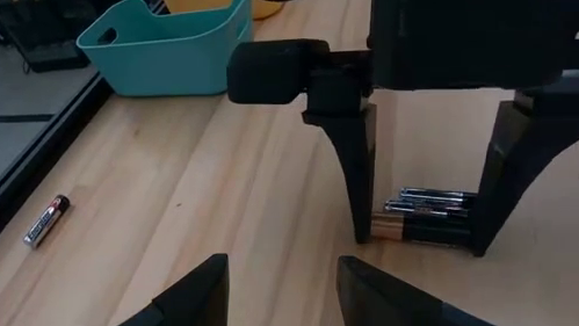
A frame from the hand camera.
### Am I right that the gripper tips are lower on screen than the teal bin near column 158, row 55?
Yes.

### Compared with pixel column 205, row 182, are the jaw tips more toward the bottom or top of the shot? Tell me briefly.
The jaw tips are nearer the bottom of the shot than pixel column 205, row 182.

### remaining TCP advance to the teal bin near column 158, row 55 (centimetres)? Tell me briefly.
Around 23.9 cm forward.

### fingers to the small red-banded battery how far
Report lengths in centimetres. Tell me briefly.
Something like 22.6 cm.

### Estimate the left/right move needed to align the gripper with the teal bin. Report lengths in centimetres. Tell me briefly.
Just about 8.5 cm left.

